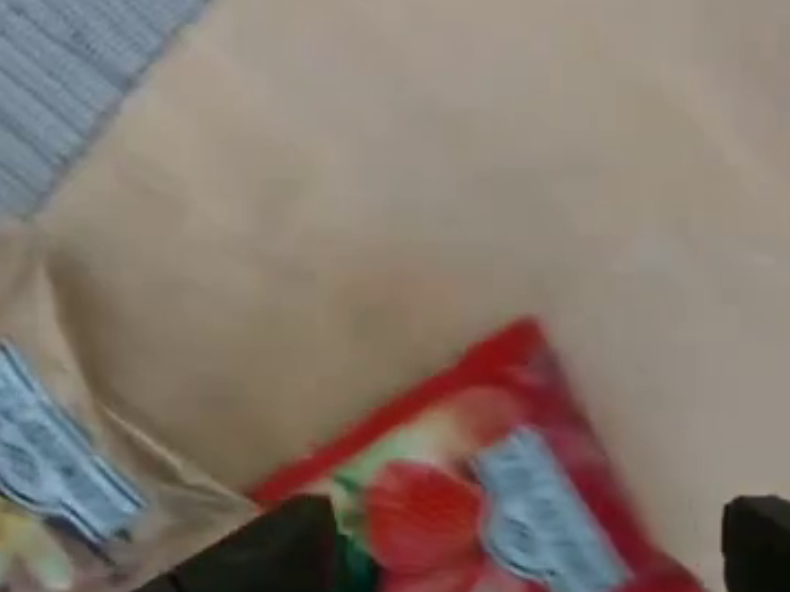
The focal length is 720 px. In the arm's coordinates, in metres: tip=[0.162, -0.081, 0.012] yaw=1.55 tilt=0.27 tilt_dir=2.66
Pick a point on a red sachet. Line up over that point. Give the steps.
Red sachet: pixel (469, 538)
Where the gripper would land: (512, 480)
Offset right in the image ≈ -0.008 m
Offset up in the image ≈ -0.010 m
Image right, in the arm's axes = (cos(yaw), sin(yaw)) = (cos(1.55), sin(1.55)) = (0.021, 1.000)
Image up, in the arm's axes = (-sin(yaw), cos(yaw)) = (-1.000, 0.021)
Move = offset right × image right + offset up × image up = -0.008 × (0.021, 1.000) + (-0.010) × (-1.000, 0.021) = (0.010, -0.008) m
Goal = tip + move = (0.162, -0.081) + (0.010, -0.008) = (0.172, -0.089) m
Distance to move = √(0.010² + (-0.008)²) = 0.013 m
Lined up before the move (within 0.02 m)? 0.013 < 0.02, so yes
